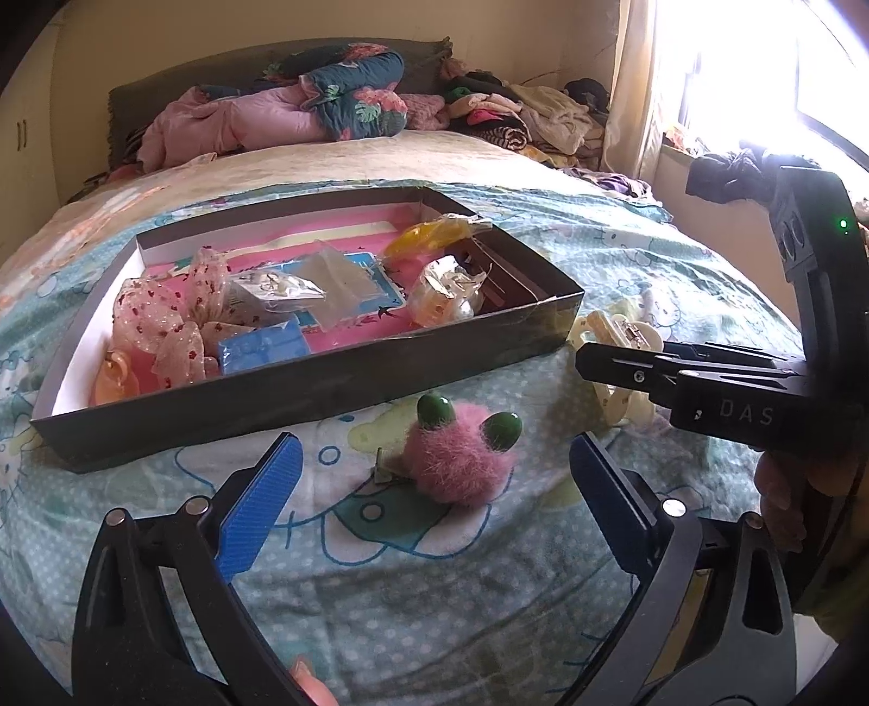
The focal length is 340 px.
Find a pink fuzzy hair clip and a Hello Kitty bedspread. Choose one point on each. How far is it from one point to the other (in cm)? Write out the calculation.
Pink fuzzy hair clip: pixel (457, 454), depth ≈ 10.1 cm
Hello Kitty bedspread: pixel (408, 599), depth ≈ 8.5 cm
Gap across the image ≈ 5.0 cm
Depth gap = 10.1 - 8.5 = 1.6 cm
Straight-line distance = √(gap across the image² + depth gap²) = √(5.0² + 1.6²) = 5.2 cm
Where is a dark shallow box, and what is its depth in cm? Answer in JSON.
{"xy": [206, 410], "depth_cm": 10.4}
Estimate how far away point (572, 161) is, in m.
1.474
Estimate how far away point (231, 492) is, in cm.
7.0
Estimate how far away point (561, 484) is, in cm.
12.3
